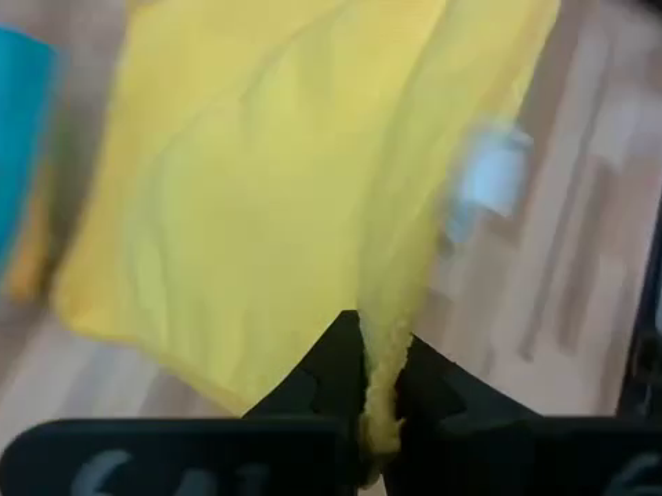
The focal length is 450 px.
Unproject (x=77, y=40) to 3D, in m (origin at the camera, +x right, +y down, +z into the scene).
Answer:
(-0.227, -0.186, 0.392)

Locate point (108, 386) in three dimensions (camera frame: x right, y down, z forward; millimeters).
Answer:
(-173, 107, 337)

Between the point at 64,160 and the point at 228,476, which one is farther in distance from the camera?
the point at 64,160

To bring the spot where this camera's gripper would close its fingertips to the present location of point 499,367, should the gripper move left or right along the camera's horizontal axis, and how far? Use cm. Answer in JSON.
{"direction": "right", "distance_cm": 14.8}

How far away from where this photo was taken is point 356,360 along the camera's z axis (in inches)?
3.07

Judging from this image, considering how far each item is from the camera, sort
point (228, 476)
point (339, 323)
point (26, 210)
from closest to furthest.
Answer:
point (228, 476) → point (339, 323) → point (26, 210)

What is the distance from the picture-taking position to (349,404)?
0.063 metres

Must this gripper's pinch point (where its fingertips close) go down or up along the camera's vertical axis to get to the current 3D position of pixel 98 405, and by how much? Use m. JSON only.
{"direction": "down", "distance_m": 0.101}

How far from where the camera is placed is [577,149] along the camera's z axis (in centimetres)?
48.8

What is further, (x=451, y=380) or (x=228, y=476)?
(x=451, y=380)

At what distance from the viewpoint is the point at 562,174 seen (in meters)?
0.476

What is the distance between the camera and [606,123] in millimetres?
505

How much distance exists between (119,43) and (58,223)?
176 mm

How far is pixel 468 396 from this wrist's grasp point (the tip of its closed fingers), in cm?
4.8

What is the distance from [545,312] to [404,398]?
0.415 meters

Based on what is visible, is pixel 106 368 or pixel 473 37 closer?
pixel 473 37

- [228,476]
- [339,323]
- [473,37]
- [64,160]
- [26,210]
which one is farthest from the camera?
[64,160]

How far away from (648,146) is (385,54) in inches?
18.76

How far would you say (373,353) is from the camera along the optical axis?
0.280 feet

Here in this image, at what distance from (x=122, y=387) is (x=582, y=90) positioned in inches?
21.86

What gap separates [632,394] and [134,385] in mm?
455

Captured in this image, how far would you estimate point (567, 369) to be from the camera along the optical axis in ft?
1.400

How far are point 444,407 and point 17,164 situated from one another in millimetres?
345

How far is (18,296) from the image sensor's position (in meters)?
0.304

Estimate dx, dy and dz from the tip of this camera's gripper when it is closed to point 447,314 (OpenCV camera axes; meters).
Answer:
(0.100, 0.041, 0.303)

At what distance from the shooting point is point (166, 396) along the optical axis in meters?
0.345

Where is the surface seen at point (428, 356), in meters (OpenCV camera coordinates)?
(0.017, 0.019, 0.079)
